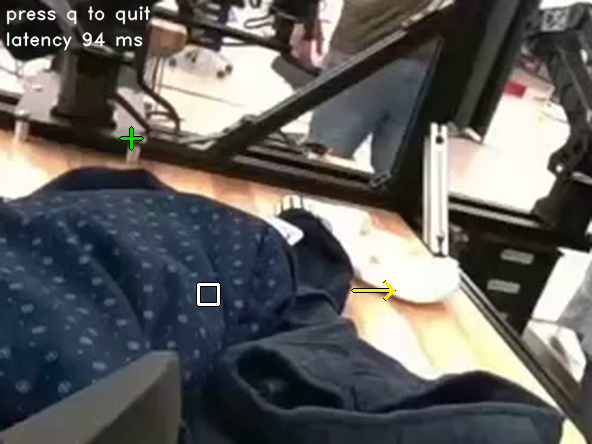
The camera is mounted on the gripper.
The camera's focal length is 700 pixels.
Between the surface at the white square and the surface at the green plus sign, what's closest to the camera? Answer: surface at the white square
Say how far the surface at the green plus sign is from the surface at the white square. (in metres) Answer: 0.401
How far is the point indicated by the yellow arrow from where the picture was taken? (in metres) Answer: 0.626
